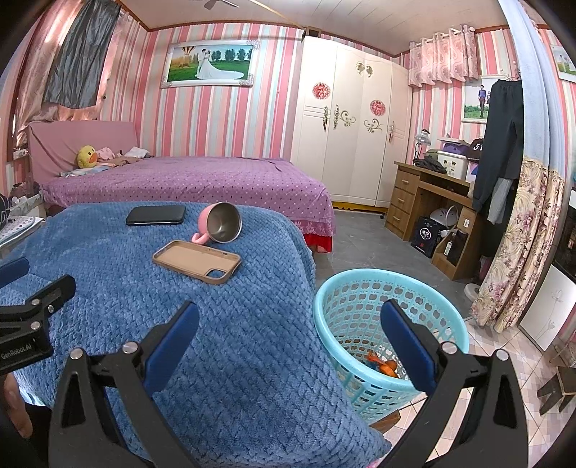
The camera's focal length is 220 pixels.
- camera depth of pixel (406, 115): 234.6 centimetres
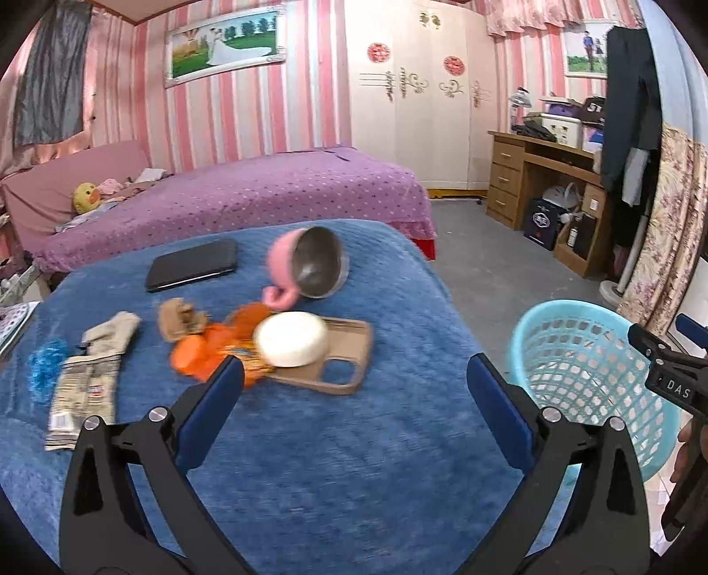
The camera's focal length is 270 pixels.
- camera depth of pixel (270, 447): 15.4 centimetres
